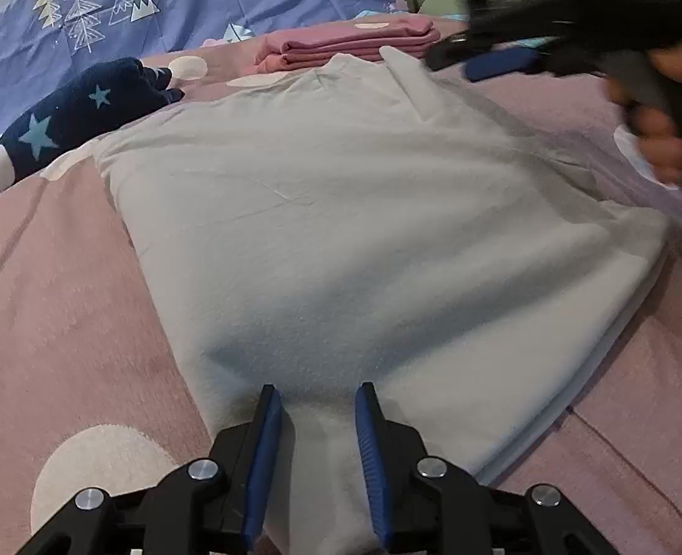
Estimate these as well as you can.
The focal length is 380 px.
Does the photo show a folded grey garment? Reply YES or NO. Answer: YES
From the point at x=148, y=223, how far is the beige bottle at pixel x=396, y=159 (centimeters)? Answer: I'd need a view that shows the beige bottle, and this one doesn't.
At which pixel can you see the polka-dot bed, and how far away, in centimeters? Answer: x=14, y=347, 13.0 centimeters
